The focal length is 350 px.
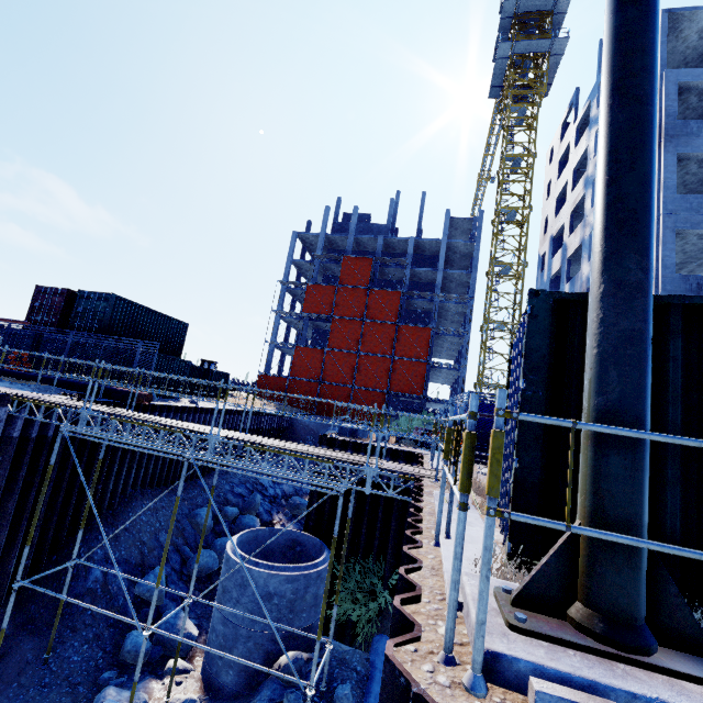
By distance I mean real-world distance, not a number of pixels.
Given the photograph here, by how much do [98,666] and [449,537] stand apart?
13020mm

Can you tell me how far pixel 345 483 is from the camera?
7.89m

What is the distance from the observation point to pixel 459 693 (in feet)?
5.32

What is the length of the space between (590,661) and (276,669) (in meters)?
10.8

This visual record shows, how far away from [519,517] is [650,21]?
3587 millimetres

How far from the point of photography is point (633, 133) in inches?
95.1

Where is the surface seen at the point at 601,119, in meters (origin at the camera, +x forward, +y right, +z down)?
(2.63, 1.87, -1.74)

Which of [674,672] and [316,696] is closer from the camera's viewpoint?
[674,672]

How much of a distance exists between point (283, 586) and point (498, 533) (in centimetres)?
795

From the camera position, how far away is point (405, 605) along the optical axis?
7.79 ft

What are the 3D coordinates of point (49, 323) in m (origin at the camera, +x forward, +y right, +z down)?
(19.38, -16.62, -1.54)

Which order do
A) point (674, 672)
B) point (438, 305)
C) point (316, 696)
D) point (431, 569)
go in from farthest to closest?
point (438, 305)
point (316, 696)
point (431, 569)
point (674, 672)

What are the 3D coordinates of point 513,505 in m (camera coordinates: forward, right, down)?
(3.14, 1.45, 1.38)

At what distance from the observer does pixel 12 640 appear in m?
10.4

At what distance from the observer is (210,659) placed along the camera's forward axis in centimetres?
1002

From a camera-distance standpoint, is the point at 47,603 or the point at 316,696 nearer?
the point at 316,696

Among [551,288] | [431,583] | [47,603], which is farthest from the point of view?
[551,288]

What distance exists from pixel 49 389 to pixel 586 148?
36878mm

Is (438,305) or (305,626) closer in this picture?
(305,626)

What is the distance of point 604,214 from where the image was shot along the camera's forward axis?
2424 mm

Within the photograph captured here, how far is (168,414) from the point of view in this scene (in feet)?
55.1

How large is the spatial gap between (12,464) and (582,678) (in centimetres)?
1463

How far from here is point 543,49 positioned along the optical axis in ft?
102
